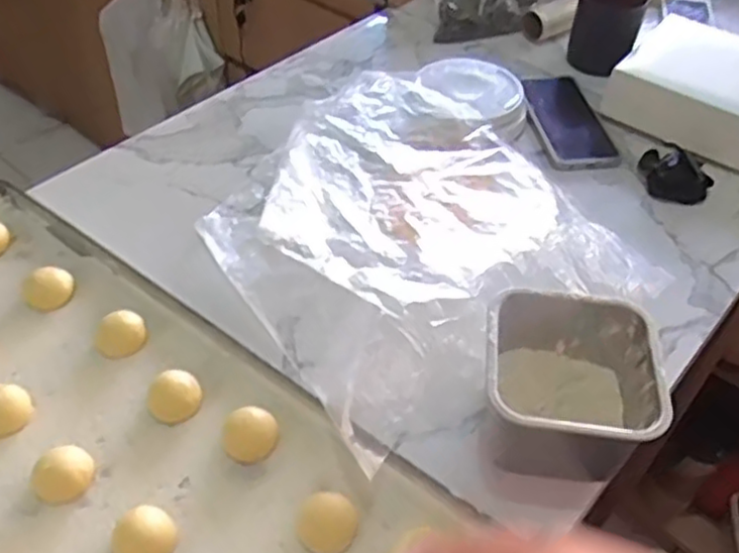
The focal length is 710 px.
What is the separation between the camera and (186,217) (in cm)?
70.4

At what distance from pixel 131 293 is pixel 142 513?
0.706 feet

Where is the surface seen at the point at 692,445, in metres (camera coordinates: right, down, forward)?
(0.513, 0.269, 1.122)

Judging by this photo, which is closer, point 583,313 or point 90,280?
point 583,313

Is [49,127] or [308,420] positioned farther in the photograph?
[49,127]

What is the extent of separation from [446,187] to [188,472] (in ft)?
1.143

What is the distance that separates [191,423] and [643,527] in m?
1.006

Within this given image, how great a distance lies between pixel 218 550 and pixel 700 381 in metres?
0.853

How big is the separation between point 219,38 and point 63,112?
1.047 m

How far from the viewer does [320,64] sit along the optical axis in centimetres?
91.1

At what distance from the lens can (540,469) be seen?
0.513m

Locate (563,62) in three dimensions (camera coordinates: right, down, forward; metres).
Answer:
(0.253, -0.279, 0.917)

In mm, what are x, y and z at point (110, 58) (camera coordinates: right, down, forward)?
(-579, -488, 1576)

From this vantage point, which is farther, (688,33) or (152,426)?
(688,33)

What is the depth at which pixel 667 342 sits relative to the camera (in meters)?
0.605

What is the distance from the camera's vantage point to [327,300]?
619mm

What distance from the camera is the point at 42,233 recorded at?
2.205 feet

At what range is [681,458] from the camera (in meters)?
1.139

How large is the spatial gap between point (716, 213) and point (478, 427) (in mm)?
380

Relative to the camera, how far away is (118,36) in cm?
148.8

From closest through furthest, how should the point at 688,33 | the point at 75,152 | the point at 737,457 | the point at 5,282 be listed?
the point at 5,282
the point at 688,33
the point at 737,457
the point at 75,152

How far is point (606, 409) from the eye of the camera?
0.529m

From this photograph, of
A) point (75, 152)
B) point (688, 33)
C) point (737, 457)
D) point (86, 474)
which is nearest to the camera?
point (86, 474)
